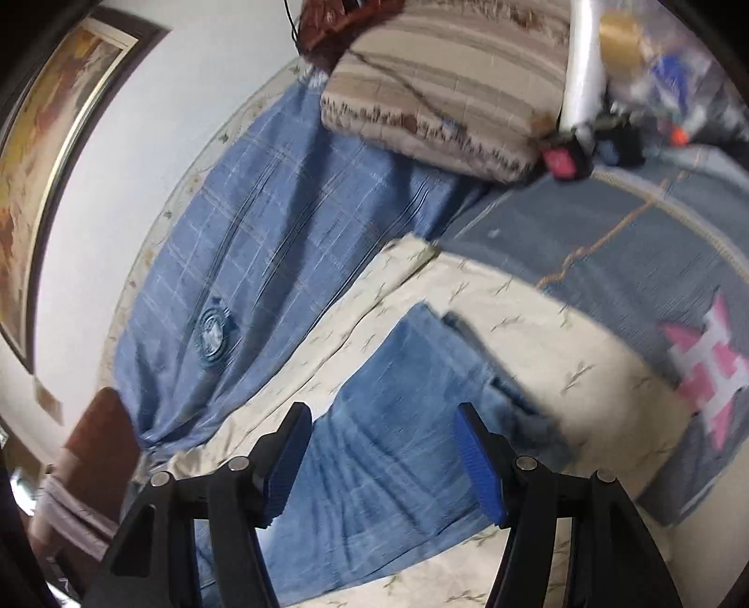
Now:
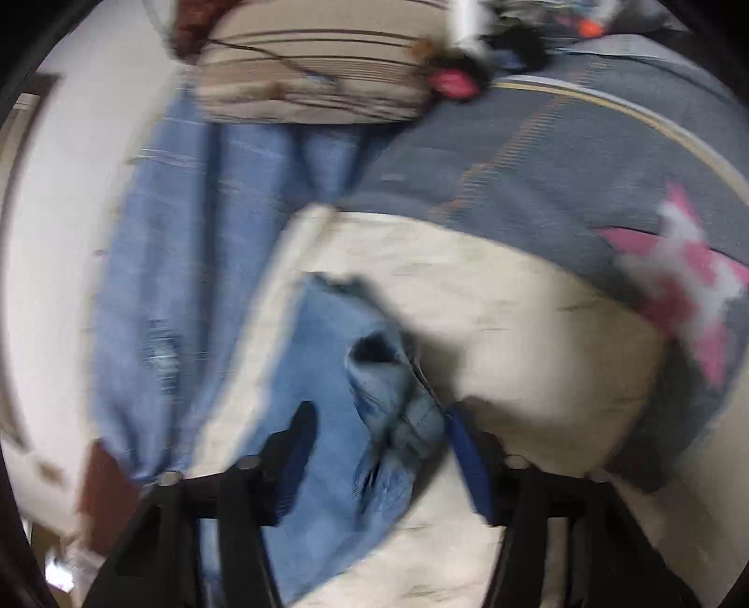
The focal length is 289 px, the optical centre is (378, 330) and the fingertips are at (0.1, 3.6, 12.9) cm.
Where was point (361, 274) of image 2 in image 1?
[460, 314]
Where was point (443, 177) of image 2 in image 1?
[544, 248]
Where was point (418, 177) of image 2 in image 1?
[520, 241]
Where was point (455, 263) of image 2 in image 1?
[546, 325]
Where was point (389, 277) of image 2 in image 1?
[487, 324]
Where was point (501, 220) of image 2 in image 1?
[588, 298]
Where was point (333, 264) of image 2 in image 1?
[434, 299]
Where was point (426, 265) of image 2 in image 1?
[521, 321]
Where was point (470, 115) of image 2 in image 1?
[569, 197]
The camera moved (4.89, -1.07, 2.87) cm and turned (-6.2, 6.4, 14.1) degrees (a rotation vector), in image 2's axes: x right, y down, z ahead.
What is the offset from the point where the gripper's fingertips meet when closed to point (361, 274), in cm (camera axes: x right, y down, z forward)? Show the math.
Match in image 1: (460, 314)
Lens distortion: small
Corrected for the turn = (460, 314) rotated by (6.2, -6.4, -14.1) degrees = (417, 268)
Parallax in x = 417 − 361 = 56 px
Pixels from centre = 417 − 378 = 39 px
Depth = (focal length × move right − pixels from centre × move ahead) ÷ parallax = (289 × 4.89 − 39 × 2.87) ÷ 56 = (1413.21 − 111.93) ÷ 56 = 1301.28 ÷ 56 = 23.2 cm
Right of the camera = (x − centre x) × depth ÷ focal length = (361 − 378) × 23.2 ÷ 289 = -1.4 cm
Down from the camera = (y − centre y) × depth ÷ focal length = (274 − 330) × 23.2 ÷ 289 = -4.5 cm
From the fingertips = (right, down, depth) − fingertips = (-1.4, -4.5, 23.2) − (0.1, 3.6, 12.9) = (-1.5, -8.1, 10.3) cm
Between the fingers? no
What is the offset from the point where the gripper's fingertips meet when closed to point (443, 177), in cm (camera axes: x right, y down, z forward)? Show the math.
Match in image 1: (544, 248)
Lens distortion: too large to triangulate
Depth by eye ≈ 19.4 cm
Right of the camera ≈ 5.0 cm
Down from the camera ≈ -11.8 cm
From the fingertips = (right, down, depth) − fingertips = (5.0, -11.8, 19.4) − (0.1, 3.6, 12.9) = (4.9, -15.4, 6.5) cm
Between the fingers? no
